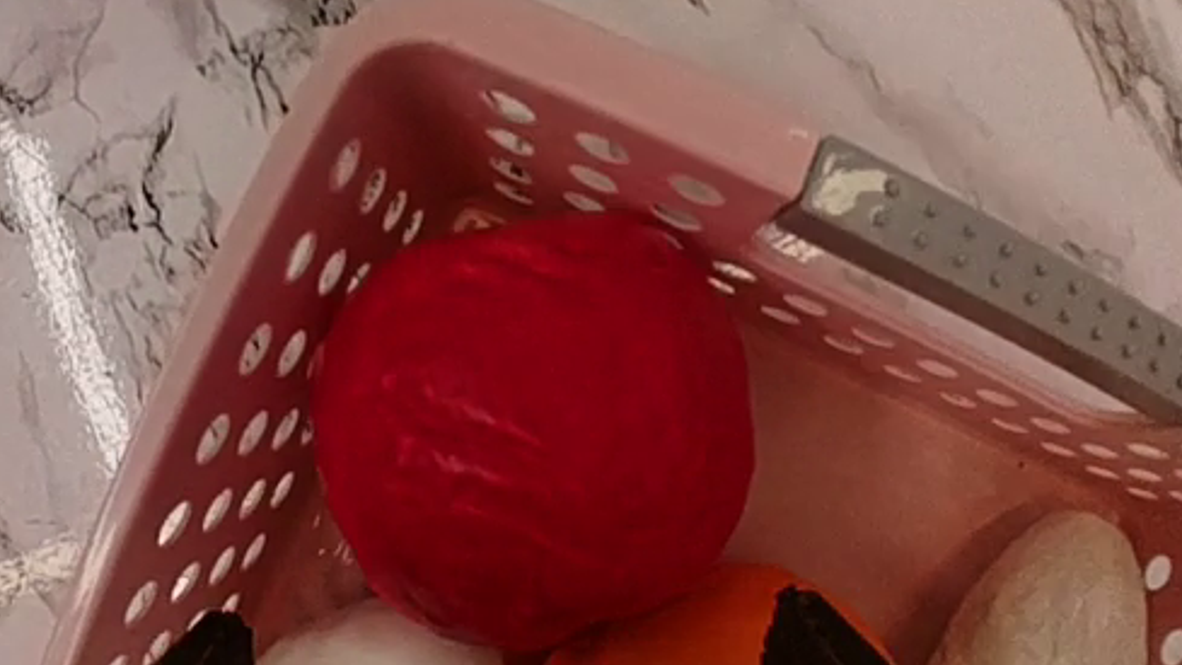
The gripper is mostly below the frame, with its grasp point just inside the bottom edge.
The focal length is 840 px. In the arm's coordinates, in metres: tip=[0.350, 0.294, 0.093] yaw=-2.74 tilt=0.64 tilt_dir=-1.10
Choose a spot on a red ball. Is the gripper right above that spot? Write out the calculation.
Red ball: at (535, 429)
Going straight down, the gripper lands at: (507, 619)
Gap right in the picture ≈ 0.004 m
Gap up in the picture ≈ 0.028 m
Picture right, in the arm's axes = (cos(yaw), sin(yaw)) = (cos(-2.74), sin(-2.74)) = (-0.920, -0.391)
Picture up, in the arm's axes = (-sin(yaw), cos(yaw)) = (0.391, -0.920)
Move = gap right × picture right + gap up × picture up = 0.004 × (-0.920, -0.391) + 0.028 × (0.391, -0.920) = (0.007, -0.027) m
Target = tip + move = (0.350, 0.294) + (0.007, -0.027) = (0.357, 0.267) m
Distance to move = √(0.007² + (-0.027)²) = 0.028 m
Lined up (within 0.02 m)? 0.028 ≥ 0.02, so no
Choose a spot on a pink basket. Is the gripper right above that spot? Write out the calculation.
Pink basket: at (284, 363)
Going straight down, the gripper lands at: (507, 619)
Gap right in the picture ≈ -0.036 m
Gap up in the picture ≈ 0.037 m
Picture right, in the arm's axes = (cos(yaw), sin(yaw)) = (cos(-2.74), sin(-2.74)) = (-0.920, -0.391)
Picture up, in the arm's axes = (-sin(yaw), cos(yaw)) = (0.391, -0.920)
Move = gap right × picture right + gap up × picture up = -0.036 × (-0.920, -0.391) + 0.037 × (0.391, -0.920) = (0.048, -0.020) m
Target = tip + move = (0.350, 0.294) + (0.048, -0.020) = (0.398, 0.274) m
Distance to move = √(0.048² + (-0.020)²) = 0.052 m
Lined up (within 0.02 m)? 0.052 ≥ 0.02, so no
